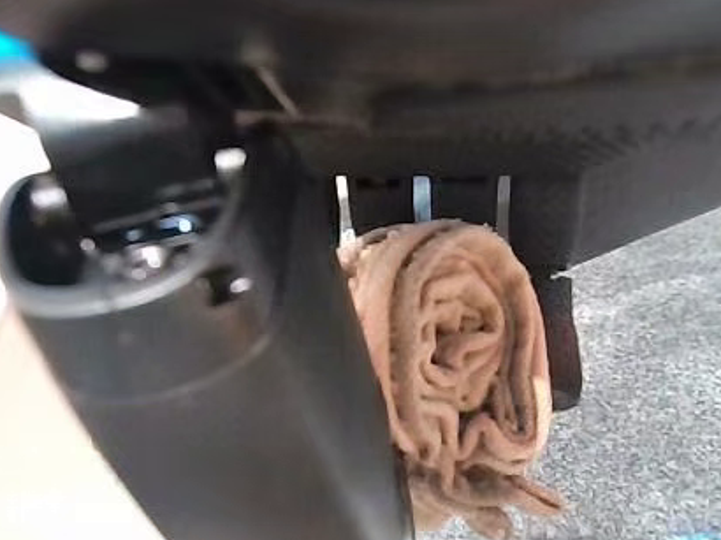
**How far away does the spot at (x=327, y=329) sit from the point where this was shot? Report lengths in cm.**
I'd estimate 7.4 centimetres.

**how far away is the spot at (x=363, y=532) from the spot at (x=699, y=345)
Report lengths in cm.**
About 49.8 centimetres apart.

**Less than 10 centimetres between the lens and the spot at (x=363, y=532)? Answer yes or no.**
yes

